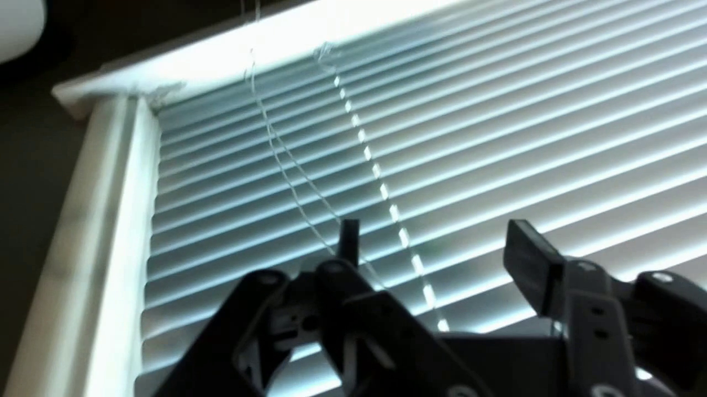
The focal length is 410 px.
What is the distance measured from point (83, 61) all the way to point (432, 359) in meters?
0.66

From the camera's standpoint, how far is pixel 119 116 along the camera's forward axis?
1.409ft

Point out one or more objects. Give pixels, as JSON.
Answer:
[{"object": "rope", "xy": [269, 127]}]

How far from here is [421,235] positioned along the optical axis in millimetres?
286

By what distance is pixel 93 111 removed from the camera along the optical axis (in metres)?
0.45

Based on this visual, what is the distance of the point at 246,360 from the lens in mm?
87

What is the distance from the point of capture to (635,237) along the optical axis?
25.3cm

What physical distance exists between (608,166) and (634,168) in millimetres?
16

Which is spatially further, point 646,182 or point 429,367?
point 646,182

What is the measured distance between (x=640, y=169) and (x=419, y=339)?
277mm

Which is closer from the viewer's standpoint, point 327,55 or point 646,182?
point 646,182

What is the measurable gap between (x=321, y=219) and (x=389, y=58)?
0.716ft

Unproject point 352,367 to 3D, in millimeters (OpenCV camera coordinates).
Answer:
(-1, 43, 103)

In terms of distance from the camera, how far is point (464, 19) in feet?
1.52

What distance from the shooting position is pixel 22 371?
9.90 inches

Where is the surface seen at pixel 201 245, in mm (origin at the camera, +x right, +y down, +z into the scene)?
(-125, 37, 327)

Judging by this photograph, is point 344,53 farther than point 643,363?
Yes

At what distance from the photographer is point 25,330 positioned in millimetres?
273
